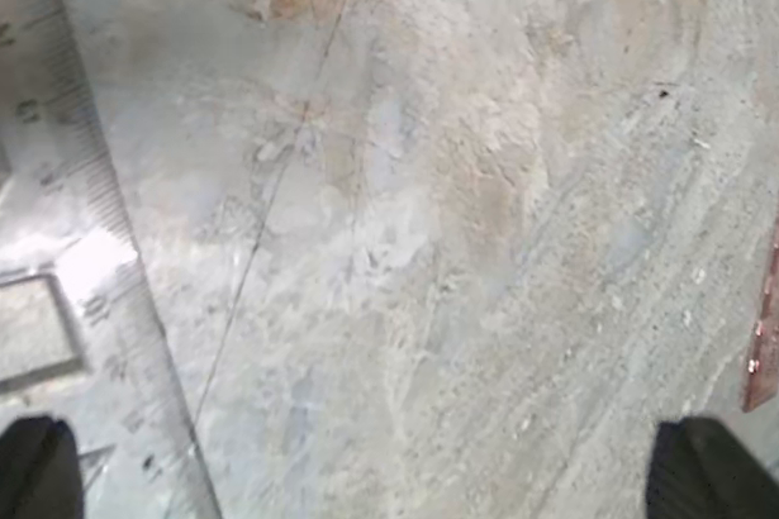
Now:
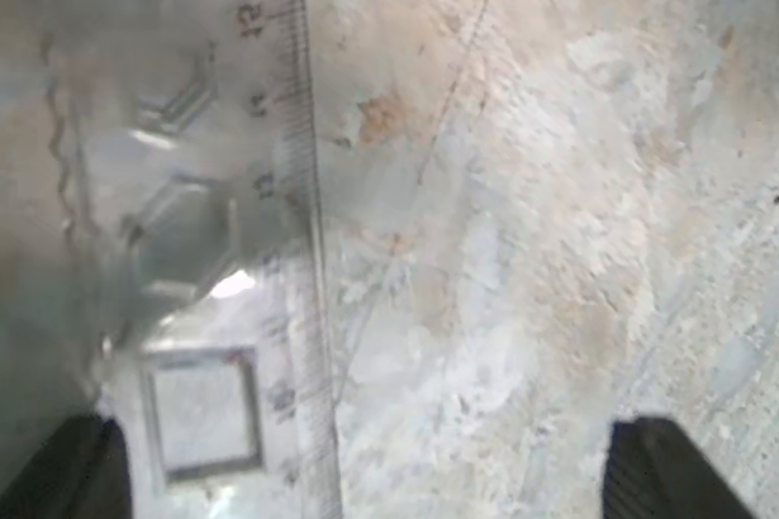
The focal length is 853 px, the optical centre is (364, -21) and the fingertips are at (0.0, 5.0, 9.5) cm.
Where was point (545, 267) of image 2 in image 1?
[445, 141]
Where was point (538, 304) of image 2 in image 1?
[439, 174]
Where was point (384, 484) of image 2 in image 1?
[300, 325]
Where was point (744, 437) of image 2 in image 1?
[635, 309]
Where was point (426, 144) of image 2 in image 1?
[331, 23]
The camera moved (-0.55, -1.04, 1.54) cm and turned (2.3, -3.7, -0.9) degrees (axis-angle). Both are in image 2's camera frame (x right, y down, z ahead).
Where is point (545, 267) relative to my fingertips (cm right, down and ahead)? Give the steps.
Match in image 1: (445, 141)
Lens distortion: small
Without the rotation = (445, 141) rotated by (-2.3, 3.7, 0.9) degrees = (499, 180)
Shift in y = 180 - 267 = -87 px
Pixels from centre = 180 - (-21) = 201 px
Depth = (focal length · move down - pixels from centre · move ahead) / shift = (853 · (-1.04) - 201 · 1.54) / (-87) = (-887.12 - 309.54) / (-87) = -1196.66 / (-87) = 13.8 cm
Right of the camera ≈ 2.9 cm
Down from the camera ≈ 4.4 cm
From the fingertips = (right, down, depth) - fingertips = (2.9, 4.4, 13.8) - (0.0, 5.0, 9.5) = (2.9, -0.6, 4.3) cm
If I closed now, would that point be between the fingertips? no
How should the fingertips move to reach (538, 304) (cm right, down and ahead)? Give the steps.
Match in image 1: (439, 174)
Lens distortion: small
Without the rotation = (439, 174) rotated by (-2.3, 3.7, 0.9) degrees = (493, 214)
Shift in y = 214 - 304 = -90 px
Pixels from centre = 214 - (-21) = 235 px
Depth = (focal length · move down - pixels from centre · move ahead) / shift = (853 · (-1.04) - 235 · 1.54) / (-90) = (-887.12 - 361.9) / (-90) = -1249.02 / (-90) = 13.9 cm
Right of the camera ≈ 2.8 cm
Down from the camera ≈ 5.0 cm
From the fingertips = (right, down, depth) - fingertips = (2.8, 5.0, 13.9) - (0.0, 5.0, 9.5) = (2.8, 0.0, 4.4) cm
If I closed now, would that point be between the fingertips? no
